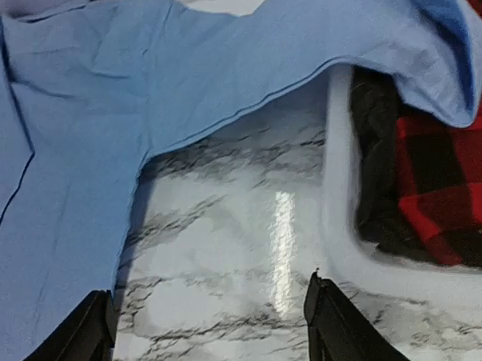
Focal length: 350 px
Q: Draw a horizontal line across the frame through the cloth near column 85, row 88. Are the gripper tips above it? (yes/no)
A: No.
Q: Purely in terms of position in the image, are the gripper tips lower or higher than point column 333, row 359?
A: The gripper tips are higher in the image.
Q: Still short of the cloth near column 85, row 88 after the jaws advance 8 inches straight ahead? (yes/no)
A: yes
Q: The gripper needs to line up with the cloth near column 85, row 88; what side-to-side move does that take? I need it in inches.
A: 5 inches left to line up with the cloth near column 85, row 88.
